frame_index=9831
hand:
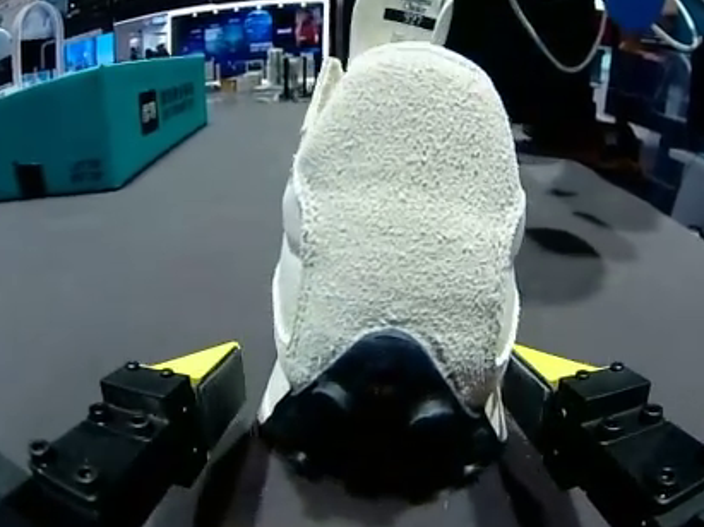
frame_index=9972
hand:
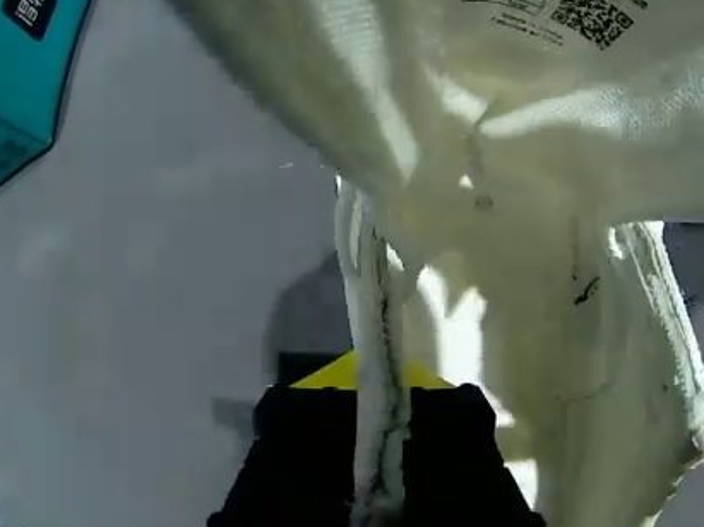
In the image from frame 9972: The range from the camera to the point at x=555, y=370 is 14.5 centimetres.
